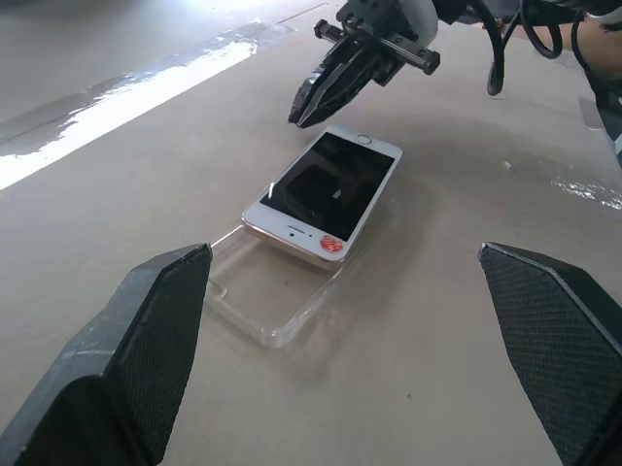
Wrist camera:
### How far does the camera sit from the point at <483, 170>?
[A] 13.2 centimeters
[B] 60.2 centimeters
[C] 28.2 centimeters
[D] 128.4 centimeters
C

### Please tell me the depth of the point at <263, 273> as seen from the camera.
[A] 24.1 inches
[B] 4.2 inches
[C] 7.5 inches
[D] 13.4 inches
C

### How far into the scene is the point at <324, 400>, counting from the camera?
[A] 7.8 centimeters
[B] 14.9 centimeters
B

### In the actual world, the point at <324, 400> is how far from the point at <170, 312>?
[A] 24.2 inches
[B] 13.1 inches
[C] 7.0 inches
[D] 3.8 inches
D

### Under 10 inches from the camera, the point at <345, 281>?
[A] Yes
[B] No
A

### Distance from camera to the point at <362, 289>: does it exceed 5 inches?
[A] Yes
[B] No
A

